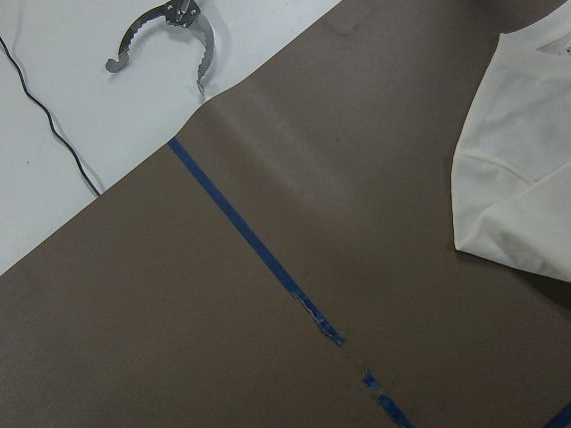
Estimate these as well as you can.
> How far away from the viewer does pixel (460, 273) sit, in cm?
38.7 centimeters
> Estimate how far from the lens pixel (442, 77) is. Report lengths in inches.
17.2 inches
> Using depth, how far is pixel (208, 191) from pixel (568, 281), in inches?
12.5 inches
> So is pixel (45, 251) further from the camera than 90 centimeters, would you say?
No
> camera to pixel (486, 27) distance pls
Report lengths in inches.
17.5 inches
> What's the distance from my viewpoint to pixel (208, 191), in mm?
442 millimeters
